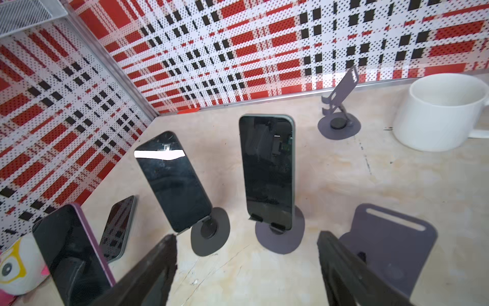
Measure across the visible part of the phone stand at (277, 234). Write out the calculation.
Physical size ~ 8.0 cm
Endpoints: (259, 242), (304, 224)
Size in the image = sqrt((304 - 259)**2 + (242 - 224)**2) = 48 px
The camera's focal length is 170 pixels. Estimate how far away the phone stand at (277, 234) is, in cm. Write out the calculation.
Distance = focal length * physical size / size in the image = 170 * 8.0 / 48 = 28.3 cm
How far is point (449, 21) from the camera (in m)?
0.357
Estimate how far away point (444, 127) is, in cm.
24.9
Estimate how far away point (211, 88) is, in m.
0.655
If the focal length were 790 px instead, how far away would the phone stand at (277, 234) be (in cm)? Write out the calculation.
Distance = focal length * physical size / size in the image = 790 * 8.0 / 48 = 131.7 cm
